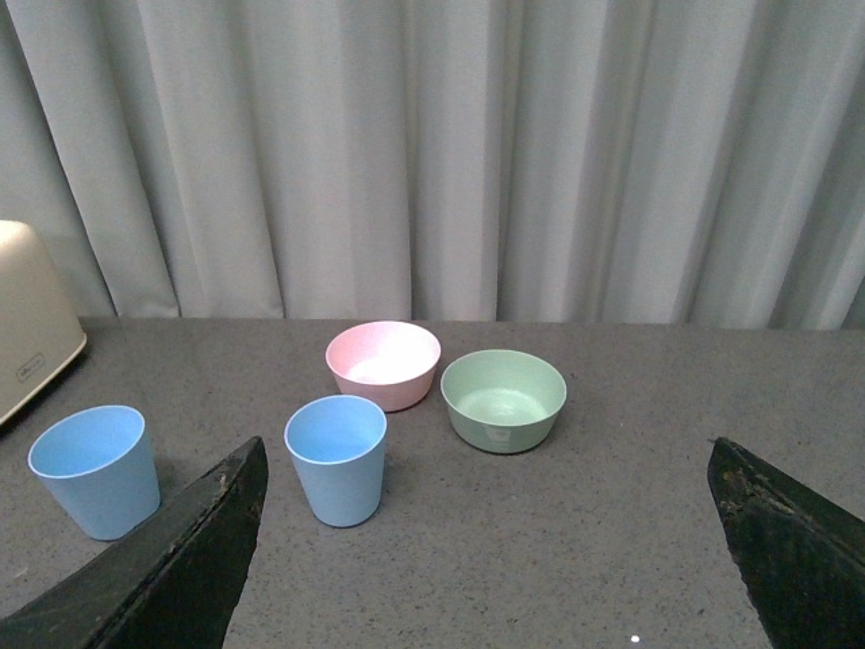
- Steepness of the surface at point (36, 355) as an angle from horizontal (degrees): 89
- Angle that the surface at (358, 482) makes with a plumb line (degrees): 7
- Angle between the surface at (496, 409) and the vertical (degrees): 86
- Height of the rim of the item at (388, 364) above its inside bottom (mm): 44
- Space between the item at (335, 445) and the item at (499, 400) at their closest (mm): 73
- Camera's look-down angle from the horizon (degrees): 30
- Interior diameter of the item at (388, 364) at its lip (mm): 115
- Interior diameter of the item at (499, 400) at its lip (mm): 116
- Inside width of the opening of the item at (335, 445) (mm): 74
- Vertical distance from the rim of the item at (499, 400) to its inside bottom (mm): 42
